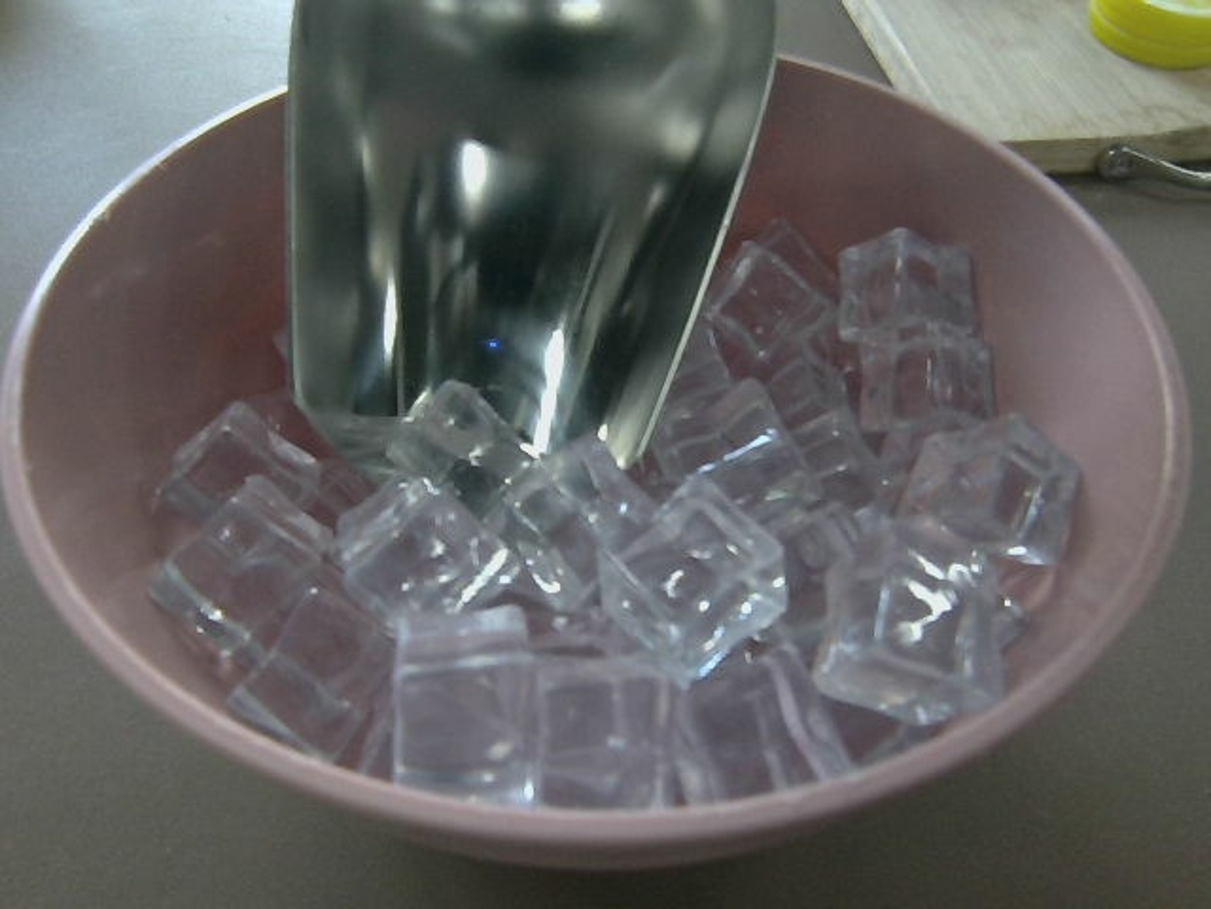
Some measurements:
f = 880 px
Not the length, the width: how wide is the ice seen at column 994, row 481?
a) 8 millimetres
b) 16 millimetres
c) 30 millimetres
c)
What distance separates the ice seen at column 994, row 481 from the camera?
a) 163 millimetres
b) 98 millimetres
a)
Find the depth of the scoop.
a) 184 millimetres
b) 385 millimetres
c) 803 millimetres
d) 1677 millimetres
a)
